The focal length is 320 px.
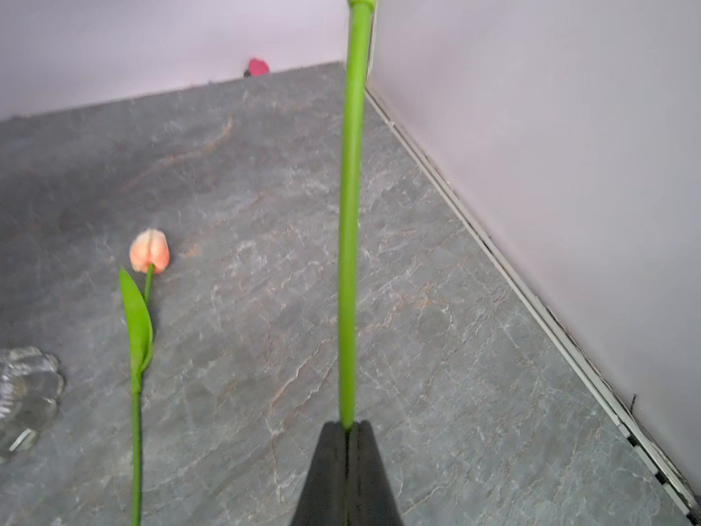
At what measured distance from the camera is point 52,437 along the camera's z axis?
0.808ft

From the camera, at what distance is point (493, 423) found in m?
0.286

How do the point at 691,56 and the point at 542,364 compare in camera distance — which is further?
the point at 542,364

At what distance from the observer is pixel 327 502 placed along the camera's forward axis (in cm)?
6.5

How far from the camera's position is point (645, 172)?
10.62 inches

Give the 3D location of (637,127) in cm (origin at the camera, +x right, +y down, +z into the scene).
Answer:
(23.2, -10.2, 26.5)

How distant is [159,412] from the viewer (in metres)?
0.264

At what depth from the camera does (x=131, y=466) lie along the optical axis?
0.242 m

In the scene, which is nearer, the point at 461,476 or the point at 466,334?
the point at 461,476

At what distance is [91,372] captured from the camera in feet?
0.899

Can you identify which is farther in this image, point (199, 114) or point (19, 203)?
point (199, 114)

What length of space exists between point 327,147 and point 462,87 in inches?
7.51

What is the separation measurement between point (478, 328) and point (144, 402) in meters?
0.315

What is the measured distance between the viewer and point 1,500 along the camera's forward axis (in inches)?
8.83

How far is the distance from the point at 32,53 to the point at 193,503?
54.9cm

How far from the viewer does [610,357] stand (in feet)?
1.098

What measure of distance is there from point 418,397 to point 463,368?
0.053 metres

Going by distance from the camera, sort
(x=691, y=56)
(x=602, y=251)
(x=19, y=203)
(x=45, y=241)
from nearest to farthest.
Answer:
(x=691, y=56) → (x=602, y=251) → (x=45, y=241) → (x=19, y=203)

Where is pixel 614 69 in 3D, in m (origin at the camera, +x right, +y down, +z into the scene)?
(0.217, -0.148, 0.269)

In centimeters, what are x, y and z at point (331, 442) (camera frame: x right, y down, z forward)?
(-0.5, 4.3, 8.3)

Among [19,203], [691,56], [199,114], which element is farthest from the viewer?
[199,114]

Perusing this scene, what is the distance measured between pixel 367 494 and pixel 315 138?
0.462 metres

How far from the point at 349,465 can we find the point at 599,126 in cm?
34.4
